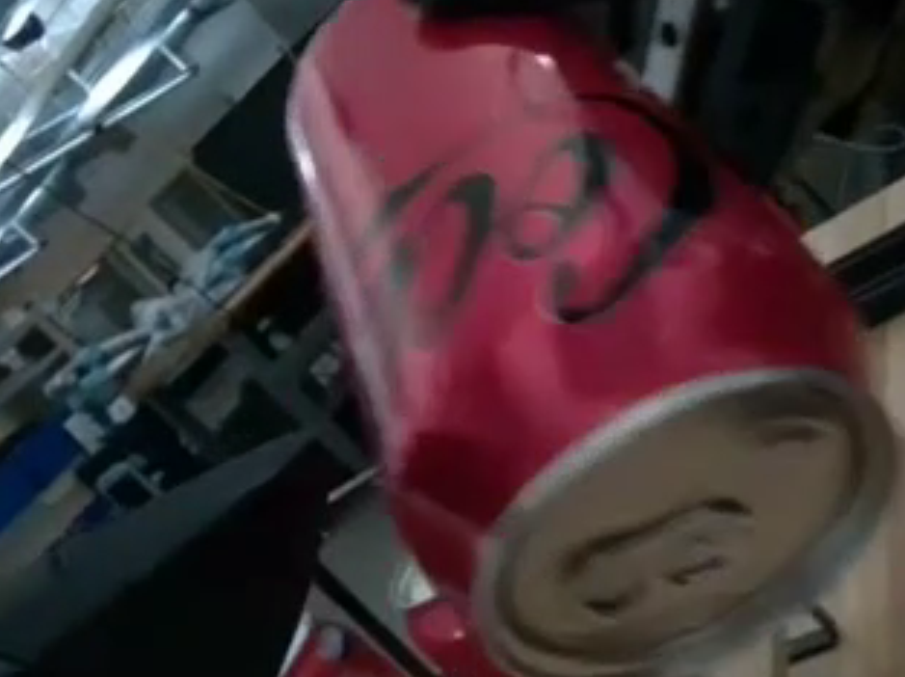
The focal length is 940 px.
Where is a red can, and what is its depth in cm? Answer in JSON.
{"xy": [605, 339], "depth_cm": 10.2}
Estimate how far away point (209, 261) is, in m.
3.530
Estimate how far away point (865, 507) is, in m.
0.119
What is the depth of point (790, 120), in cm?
22.6
